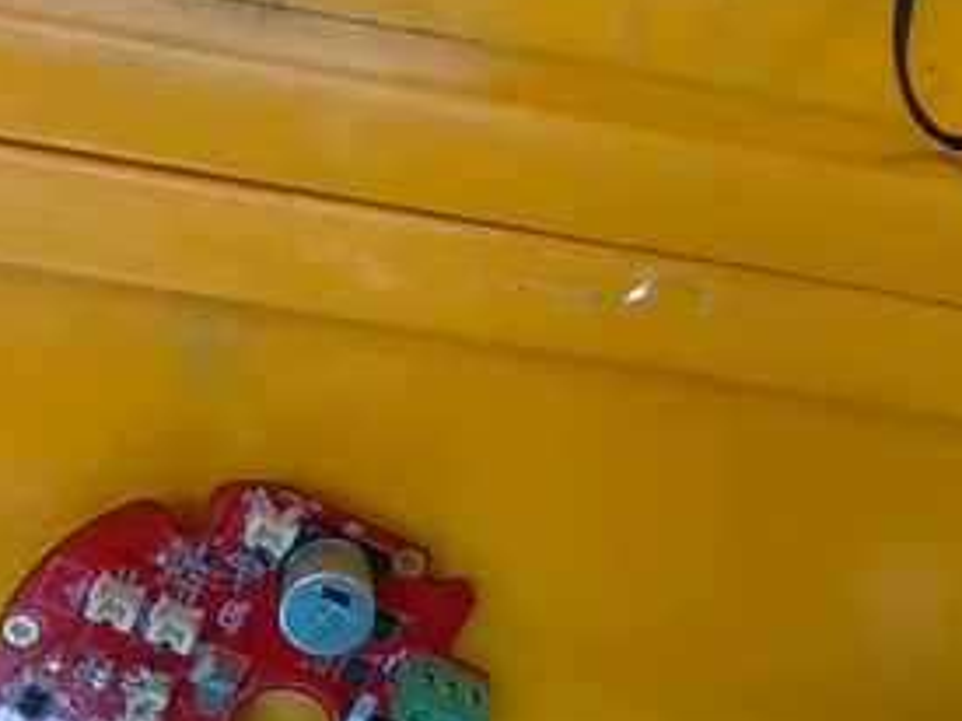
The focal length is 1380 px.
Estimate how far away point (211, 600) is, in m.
0.247
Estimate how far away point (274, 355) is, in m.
0.244
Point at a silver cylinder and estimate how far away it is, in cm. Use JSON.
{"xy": [323, 596], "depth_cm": 23.3}
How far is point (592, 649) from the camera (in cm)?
26.7
